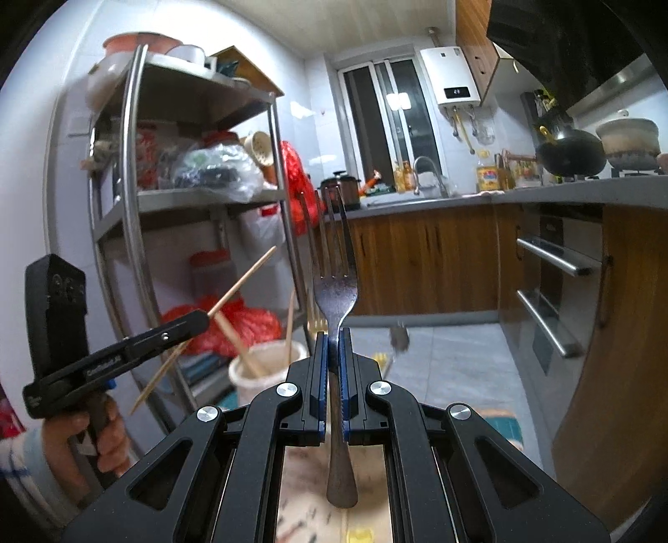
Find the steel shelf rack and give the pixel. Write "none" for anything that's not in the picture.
(138, 201)

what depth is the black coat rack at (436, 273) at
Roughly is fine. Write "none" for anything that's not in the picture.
none

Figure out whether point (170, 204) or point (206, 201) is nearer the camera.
Point (170, 204)

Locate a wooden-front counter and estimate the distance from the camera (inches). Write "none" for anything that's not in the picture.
(543, 196), 20 inches

